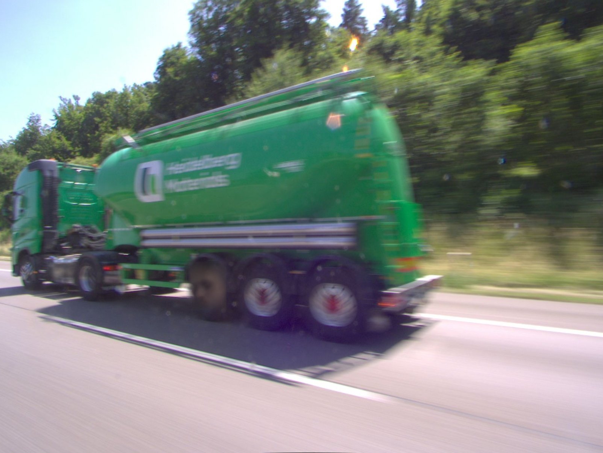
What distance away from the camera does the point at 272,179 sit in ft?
19.4

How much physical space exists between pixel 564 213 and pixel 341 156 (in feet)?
40.1

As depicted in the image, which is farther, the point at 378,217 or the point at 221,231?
the point at 221,231

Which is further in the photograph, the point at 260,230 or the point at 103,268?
the point at 103,268

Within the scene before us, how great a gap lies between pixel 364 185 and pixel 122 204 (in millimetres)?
9318

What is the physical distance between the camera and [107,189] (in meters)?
11.5

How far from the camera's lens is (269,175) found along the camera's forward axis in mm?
5973

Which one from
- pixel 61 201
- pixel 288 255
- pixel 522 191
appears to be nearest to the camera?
pixel 288 255

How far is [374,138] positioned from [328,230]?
4.58ft

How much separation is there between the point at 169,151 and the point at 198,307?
325cm

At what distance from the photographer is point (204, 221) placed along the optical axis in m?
7.18

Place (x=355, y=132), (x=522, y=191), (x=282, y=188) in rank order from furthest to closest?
(x=522, y=191) → (x=282, y=188) → (x=355, y=132)

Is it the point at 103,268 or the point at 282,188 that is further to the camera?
the point at 103,268

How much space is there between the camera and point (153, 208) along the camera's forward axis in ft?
25.9

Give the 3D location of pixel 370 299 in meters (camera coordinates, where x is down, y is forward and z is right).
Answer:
(0.94, 4.93, 0.92)

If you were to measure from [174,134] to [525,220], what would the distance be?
12593mm

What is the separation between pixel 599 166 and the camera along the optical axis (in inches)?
578

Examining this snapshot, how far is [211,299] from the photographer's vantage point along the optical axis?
8.96m

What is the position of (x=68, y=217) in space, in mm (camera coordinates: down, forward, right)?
(-251, 10457, -6506)

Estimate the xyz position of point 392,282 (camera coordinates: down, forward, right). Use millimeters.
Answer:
(701, 4824, 1193)

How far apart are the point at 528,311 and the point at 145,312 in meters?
7.82

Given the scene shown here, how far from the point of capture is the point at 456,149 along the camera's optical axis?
59.4 feet

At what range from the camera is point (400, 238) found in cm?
490
